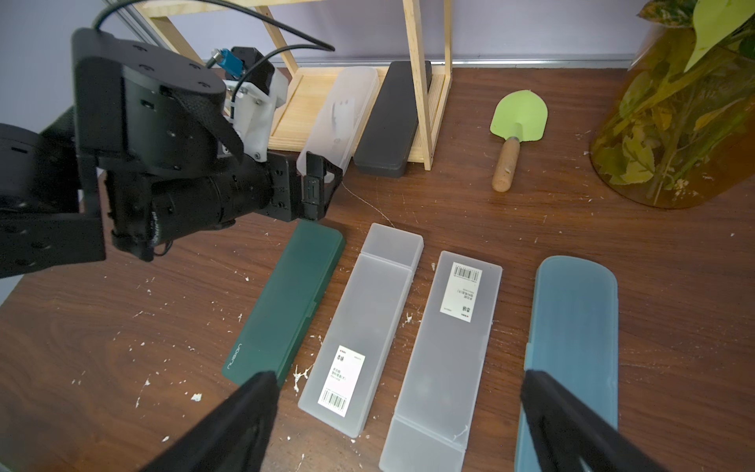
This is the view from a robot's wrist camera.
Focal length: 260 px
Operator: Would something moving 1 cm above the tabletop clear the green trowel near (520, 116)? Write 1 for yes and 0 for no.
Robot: 0
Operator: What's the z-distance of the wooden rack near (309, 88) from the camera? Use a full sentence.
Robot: The distance from the camera to the wooden rack near (309, 88) is 49.4 cm.
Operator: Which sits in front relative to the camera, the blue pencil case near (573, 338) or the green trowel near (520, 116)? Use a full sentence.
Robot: The nearer to the camera, of the blue pencil case near (573, 338) and the green trowel near (520, 116), is the blue pencil case.
